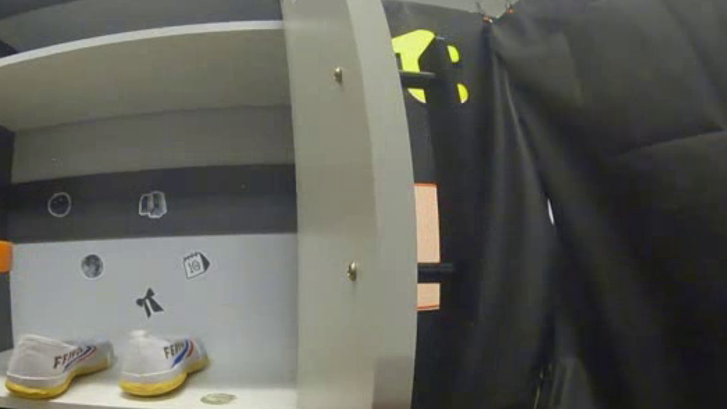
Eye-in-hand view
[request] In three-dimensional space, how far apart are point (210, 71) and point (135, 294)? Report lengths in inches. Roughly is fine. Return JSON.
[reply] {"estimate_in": 16}
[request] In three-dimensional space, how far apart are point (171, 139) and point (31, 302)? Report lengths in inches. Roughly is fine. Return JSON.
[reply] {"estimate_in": 15}
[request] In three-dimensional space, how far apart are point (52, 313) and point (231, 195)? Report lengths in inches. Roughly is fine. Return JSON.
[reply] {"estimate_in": 14}
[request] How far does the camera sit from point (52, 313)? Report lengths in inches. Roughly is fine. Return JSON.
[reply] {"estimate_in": 22}
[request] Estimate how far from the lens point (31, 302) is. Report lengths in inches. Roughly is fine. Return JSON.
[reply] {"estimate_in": 22}
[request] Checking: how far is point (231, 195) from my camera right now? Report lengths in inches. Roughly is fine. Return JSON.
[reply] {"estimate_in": 26}
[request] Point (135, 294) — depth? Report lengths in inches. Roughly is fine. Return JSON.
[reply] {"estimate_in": 23}
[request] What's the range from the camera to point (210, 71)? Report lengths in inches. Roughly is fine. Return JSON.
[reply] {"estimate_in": 22}
